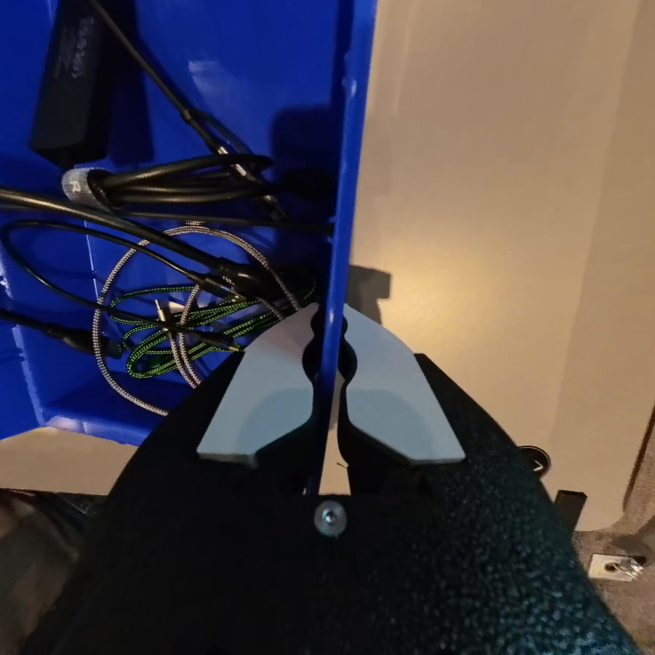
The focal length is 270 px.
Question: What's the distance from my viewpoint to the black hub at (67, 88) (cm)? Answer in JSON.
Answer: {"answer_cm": 12.6}

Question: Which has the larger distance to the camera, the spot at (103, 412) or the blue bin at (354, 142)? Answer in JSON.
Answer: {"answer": "spot at (103, 412)"}

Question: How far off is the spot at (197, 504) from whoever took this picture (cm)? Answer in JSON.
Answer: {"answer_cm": 5.4}

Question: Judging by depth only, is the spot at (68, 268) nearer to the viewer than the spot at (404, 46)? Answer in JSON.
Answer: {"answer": false}

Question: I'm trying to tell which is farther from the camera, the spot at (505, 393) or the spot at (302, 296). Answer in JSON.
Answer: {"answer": "spot at (505, 393)"}

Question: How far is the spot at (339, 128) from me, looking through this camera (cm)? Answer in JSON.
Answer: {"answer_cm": 14.9}

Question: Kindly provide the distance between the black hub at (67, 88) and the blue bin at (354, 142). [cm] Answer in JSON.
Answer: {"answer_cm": 14.9}

